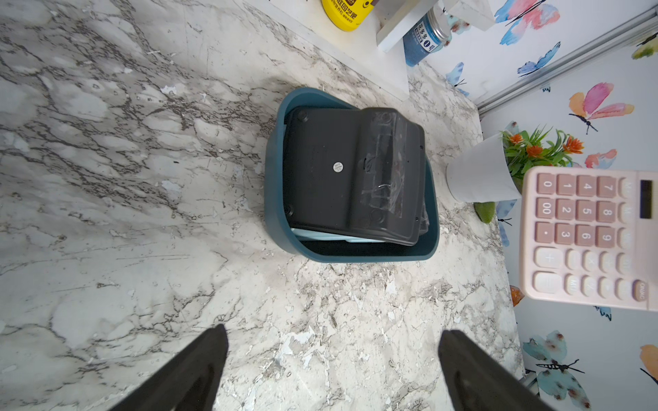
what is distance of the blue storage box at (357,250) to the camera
roughly 0.247 m

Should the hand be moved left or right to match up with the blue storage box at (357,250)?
right

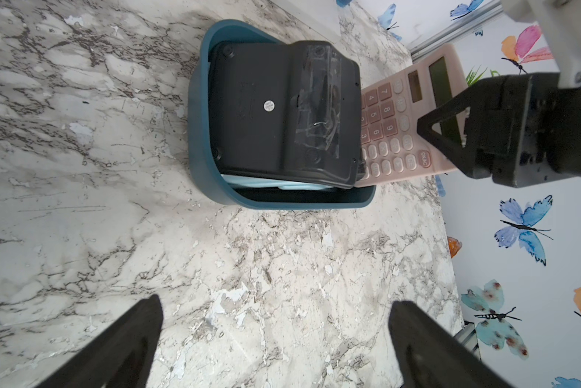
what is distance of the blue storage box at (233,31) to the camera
roughly 0.226 m

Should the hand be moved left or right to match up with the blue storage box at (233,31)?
left

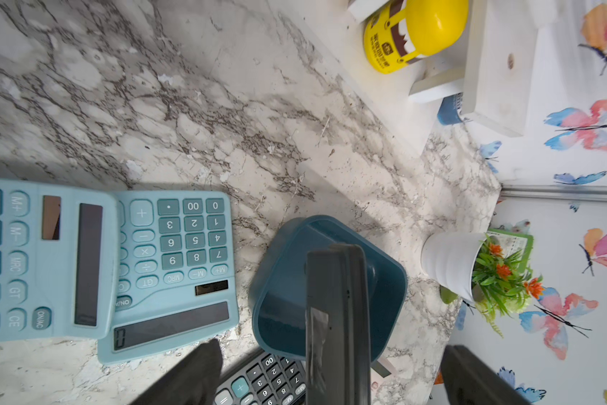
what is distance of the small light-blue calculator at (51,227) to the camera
roughly 0.193 m

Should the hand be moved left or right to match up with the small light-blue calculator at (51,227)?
left

